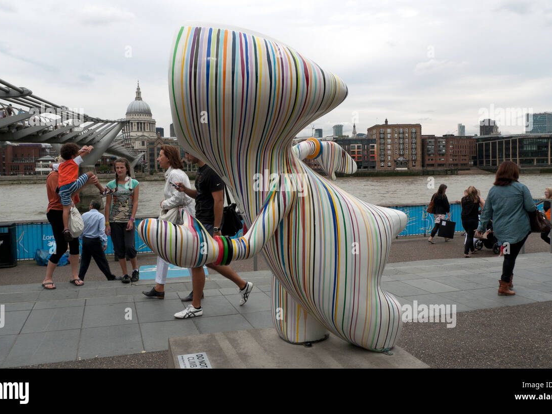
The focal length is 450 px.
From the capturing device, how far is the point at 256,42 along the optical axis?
2.18 m

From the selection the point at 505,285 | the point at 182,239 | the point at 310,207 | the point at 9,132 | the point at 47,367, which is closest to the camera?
the point at 182,239

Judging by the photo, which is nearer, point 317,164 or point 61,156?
point 317,164

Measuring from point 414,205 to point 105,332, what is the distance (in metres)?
8.89

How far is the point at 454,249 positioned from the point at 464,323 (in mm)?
5590

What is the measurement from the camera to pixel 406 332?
387 cm

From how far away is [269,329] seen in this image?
3.24 m

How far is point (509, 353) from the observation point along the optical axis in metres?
3.39

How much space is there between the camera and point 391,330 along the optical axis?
2738 mm

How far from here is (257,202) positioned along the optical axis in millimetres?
2534

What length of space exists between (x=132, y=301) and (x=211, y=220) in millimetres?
1312

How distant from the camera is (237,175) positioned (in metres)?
2.51

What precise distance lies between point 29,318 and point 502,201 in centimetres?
496

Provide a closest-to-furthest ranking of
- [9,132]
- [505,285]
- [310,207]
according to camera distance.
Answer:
[310,207] → [505,285] → [9,132]

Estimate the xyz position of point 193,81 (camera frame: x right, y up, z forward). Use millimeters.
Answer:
(-372, 569, 2058)

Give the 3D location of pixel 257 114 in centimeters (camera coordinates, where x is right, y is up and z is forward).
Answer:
(-9, 46, 224)

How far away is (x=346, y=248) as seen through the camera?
2.58 meters

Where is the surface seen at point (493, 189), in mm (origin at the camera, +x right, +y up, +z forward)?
(2469, 201, 5125)

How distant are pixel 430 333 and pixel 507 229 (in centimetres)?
182

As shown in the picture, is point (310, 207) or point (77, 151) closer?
point (310, 207)

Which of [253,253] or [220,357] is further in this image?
[220,357]

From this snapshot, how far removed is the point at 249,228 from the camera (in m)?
2.43

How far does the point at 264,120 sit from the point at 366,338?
4.66ft
